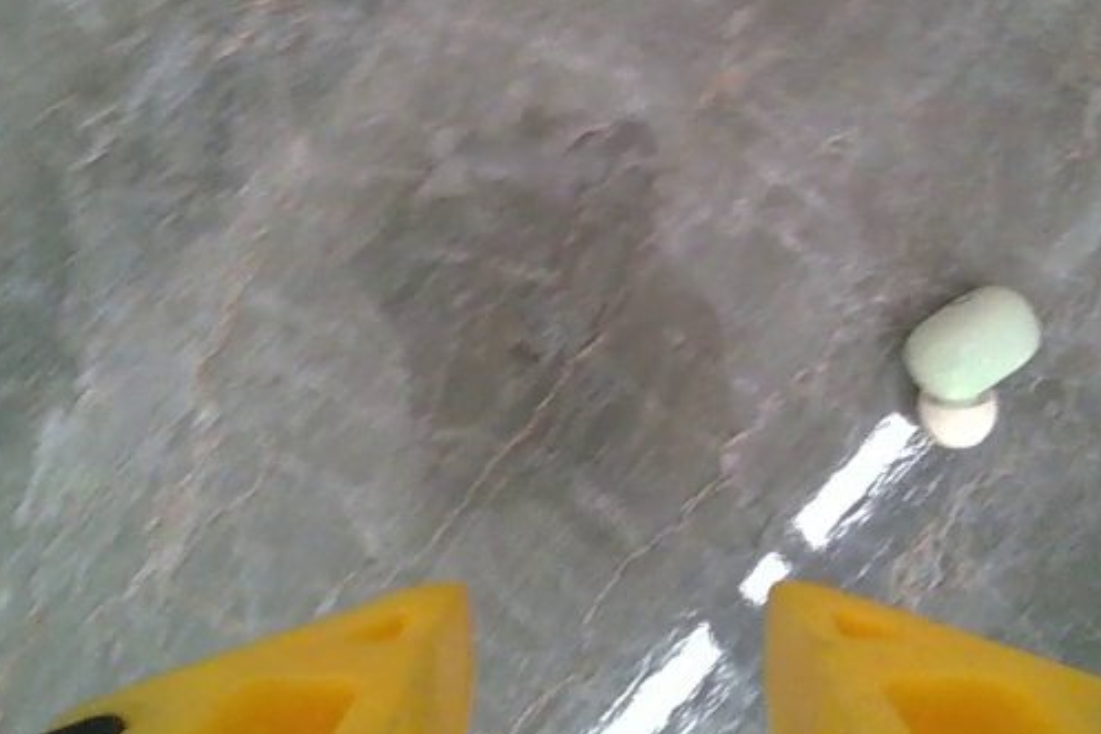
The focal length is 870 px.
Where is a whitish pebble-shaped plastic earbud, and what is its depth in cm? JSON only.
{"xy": [986, 335], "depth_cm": 13.8}
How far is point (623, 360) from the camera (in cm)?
14.7
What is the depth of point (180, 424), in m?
0.14
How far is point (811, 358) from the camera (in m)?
0.15
